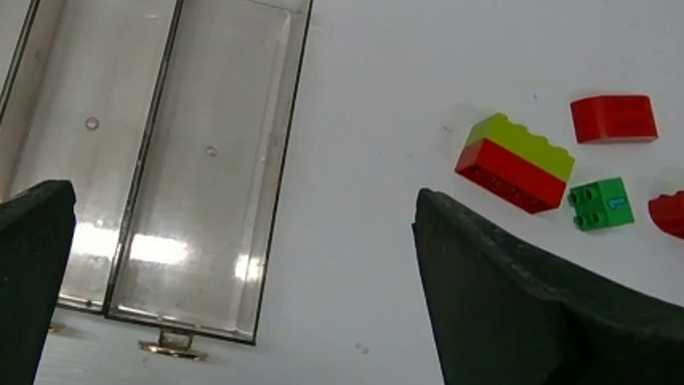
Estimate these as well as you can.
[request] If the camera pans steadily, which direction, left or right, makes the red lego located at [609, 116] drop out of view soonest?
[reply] left
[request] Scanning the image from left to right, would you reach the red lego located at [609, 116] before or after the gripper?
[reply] after
